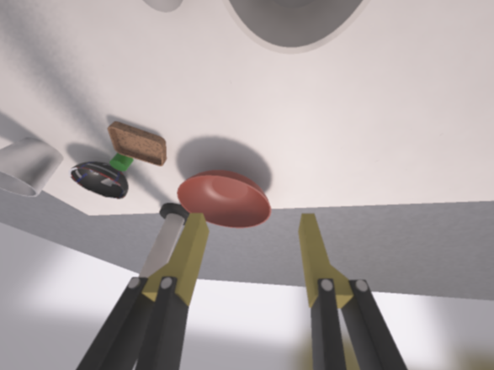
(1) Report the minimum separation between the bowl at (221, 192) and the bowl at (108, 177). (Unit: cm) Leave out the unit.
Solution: 12.3
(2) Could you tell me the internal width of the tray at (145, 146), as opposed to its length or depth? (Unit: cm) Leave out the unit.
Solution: 5.7
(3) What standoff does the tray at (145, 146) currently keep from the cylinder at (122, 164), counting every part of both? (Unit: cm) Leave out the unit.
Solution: 1.0
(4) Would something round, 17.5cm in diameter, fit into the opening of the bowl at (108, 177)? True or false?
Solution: false
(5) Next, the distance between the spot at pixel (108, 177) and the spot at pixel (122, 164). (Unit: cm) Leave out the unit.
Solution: 4.8
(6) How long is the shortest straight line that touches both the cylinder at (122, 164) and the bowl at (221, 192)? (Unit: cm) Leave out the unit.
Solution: 10.6
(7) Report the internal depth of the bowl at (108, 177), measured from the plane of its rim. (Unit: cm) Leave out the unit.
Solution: 3.5
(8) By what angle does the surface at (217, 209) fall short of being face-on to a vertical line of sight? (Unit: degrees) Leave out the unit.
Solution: 47
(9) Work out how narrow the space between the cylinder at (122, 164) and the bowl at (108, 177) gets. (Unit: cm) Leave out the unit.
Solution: 1.9
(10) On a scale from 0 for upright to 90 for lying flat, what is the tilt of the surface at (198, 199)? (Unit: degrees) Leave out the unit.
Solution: 41
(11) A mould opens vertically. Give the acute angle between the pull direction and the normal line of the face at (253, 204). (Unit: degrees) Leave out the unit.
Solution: 40
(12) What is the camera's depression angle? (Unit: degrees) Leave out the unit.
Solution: 38
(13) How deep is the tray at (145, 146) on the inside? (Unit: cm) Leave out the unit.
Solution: 1.2
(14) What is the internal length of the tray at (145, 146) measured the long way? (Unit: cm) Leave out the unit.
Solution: 7.7
